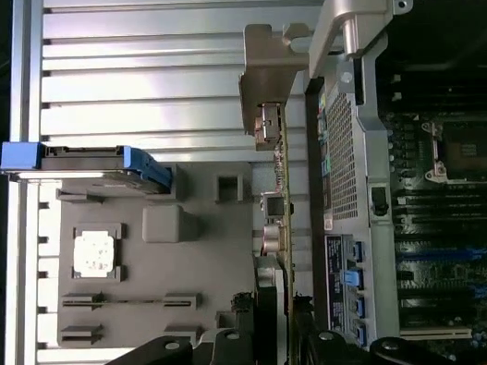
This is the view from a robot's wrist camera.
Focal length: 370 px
Question: Is the square silver processor chip more than 0.81 inches in width? Write 1 for yes and 0 for no.
Answer: 1

Question: Let me know the depth of the square silver processor chip. Answer in inches. Digits only.
Answer: 15.4

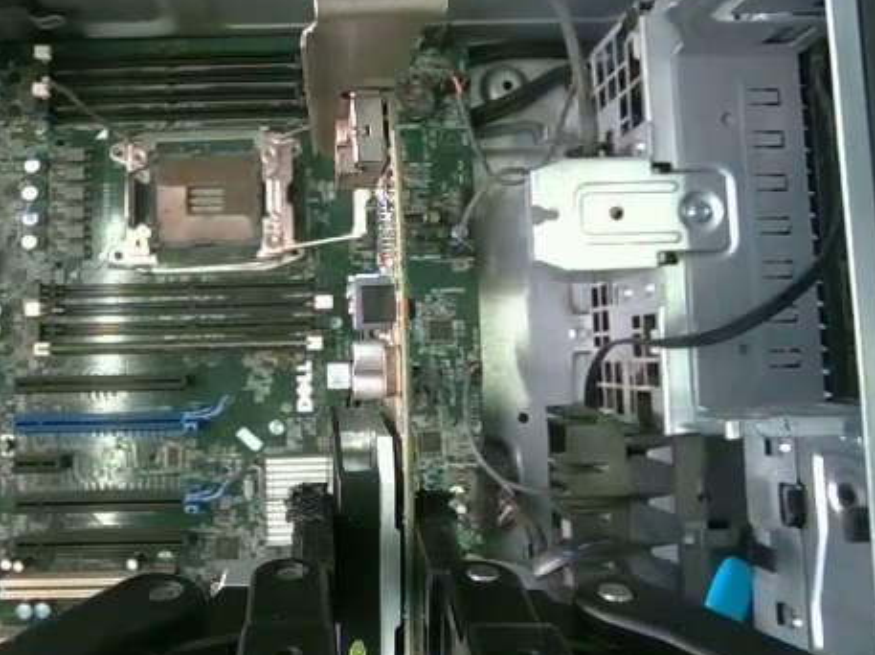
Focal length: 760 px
Question: Is the CPU socket more than 2 inches in width? Write 1 for yes and 0 for no.
Answer: 1

Question: Let me know the depth of the CPU socket. Answer in inches. Digits only.
Answer: 15.9

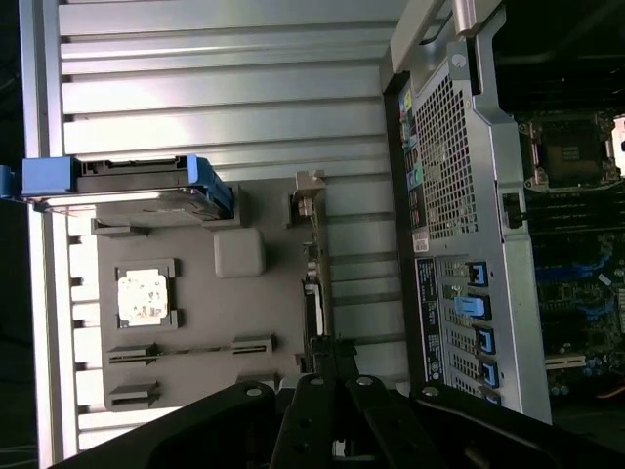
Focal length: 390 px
Question: Let me know the depth of the square silver processor chip. Answer in inches. Digits only.
Answer: 13.5

